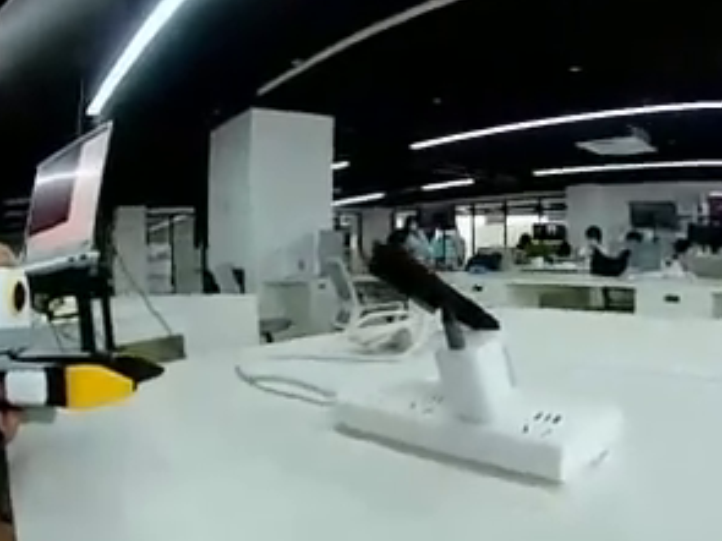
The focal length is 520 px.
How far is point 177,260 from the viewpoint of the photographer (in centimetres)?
569.1

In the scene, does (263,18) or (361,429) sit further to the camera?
(263,18)

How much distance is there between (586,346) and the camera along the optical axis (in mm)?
677

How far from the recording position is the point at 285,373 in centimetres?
63.1

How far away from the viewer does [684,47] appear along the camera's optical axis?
3.240 meters

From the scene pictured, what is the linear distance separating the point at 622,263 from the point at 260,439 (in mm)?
3147

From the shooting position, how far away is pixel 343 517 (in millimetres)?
250

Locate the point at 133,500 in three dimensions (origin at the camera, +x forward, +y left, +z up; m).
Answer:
(0.283, 0.152, -0.134)

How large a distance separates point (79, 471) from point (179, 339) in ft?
6.541

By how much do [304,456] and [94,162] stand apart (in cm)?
82.4

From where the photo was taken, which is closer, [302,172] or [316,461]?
[316,461]

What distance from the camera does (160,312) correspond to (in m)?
2.236

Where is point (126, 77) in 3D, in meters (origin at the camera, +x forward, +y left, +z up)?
(4.242, 2.250, 1.837)

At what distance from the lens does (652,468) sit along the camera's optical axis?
0.852ft

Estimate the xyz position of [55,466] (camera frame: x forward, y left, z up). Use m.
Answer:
(0.345, 0.257, -0.138)

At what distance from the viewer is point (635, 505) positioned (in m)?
0.220

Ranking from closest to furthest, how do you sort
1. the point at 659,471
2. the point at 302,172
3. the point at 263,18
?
1. the point at 659,471
2. the point at 263,18
3. the point at 302,172

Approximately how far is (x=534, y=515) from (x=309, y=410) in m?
0.270

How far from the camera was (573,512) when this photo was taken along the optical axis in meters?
0.223

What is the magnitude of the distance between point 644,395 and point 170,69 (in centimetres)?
479.2

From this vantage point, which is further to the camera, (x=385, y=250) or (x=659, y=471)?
(x=385, y=250)

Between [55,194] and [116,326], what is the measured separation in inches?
49.57

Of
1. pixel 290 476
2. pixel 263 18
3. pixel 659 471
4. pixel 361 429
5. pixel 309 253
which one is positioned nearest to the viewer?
pixel 659 471
